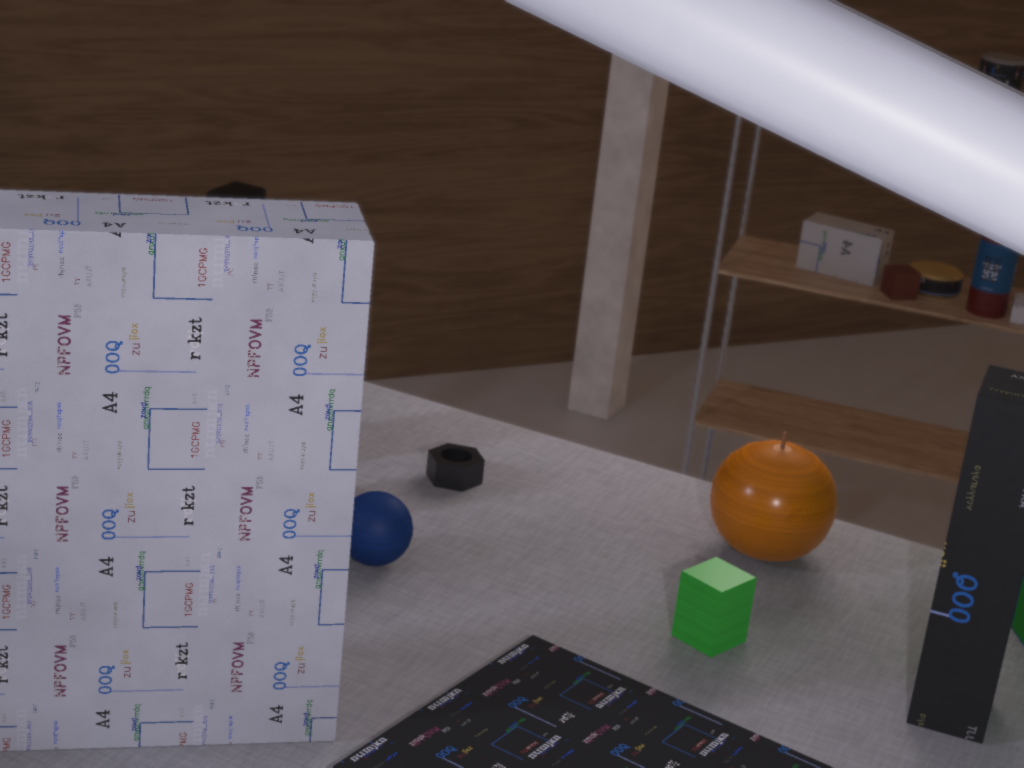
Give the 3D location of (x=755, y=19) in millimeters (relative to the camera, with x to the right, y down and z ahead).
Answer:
(70, -105, 531)

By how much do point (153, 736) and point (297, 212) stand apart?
0.26 m

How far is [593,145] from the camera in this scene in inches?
144.26

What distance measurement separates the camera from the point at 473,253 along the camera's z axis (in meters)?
3.63

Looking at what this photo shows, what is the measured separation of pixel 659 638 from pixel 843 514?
7.685 ft

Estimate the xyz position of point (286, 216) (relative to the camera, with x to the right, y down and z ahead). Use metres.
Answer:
(-0.099, -0.074, 0.810)

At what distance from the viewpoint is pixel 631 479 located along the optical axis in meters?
1.20

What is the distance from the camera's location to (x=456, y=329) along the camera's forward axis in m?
3.69

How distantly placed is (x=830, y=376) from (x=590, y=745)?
3104 mm

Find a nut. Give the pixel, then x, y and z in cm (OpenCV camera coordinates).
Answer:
[455, 467], at (-3.5, 5.2, 115.0)

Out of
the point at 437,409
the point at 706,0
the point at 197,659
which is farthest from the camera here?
the point at 437,409

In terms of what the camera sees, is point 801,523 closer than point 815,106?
No

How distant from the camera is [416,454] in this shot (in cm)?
120.0

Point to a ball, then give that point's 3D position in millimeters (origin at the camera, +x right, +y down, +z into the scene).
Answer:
[379, 528], at (-74, 81, 1030)

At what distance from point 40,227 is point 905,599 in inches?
22.34

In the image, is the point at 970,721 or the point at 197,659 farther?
the point at 970,721

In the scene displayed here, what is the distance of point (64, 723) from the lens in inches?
33.57

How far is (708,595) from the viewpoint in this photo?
0.99 m

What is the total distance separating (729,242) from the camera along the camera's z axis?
3.91 meters
